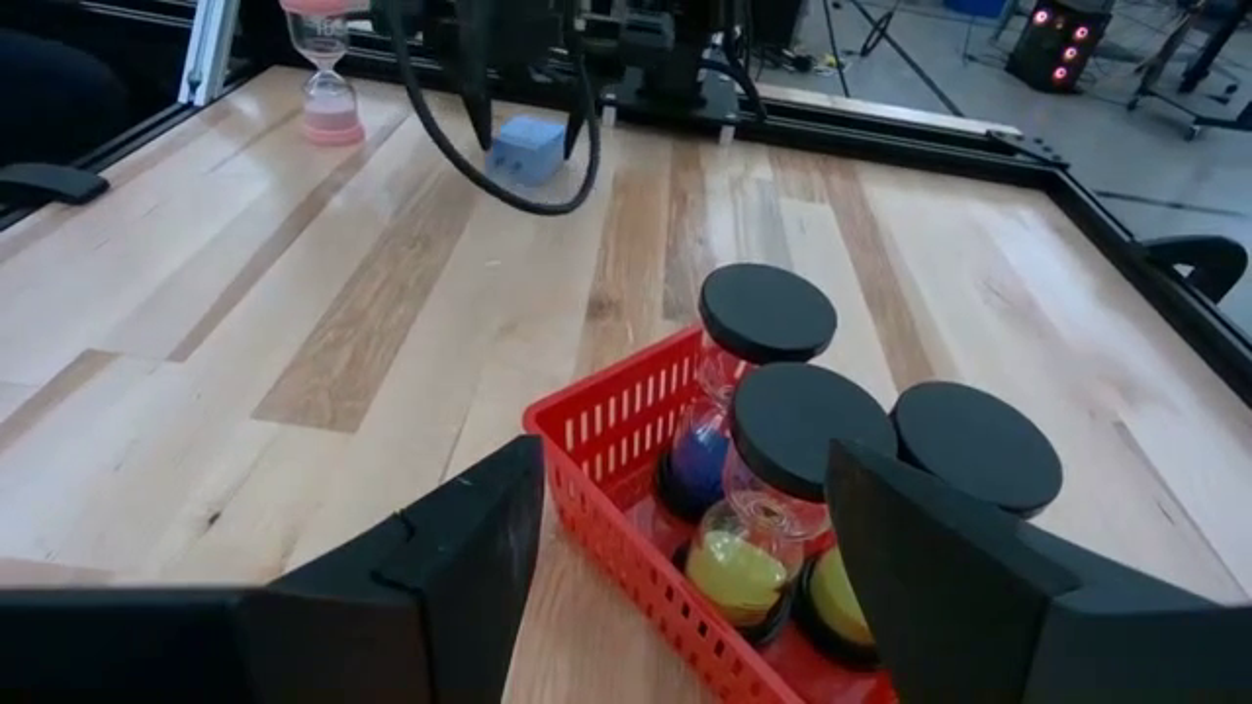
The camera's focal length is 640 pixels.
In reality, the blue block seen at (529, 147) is 0.05 m wide.
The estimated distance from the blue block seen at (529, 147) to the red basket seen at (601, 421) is 0.27 m.
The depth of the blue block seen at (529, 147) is 0.45 m.
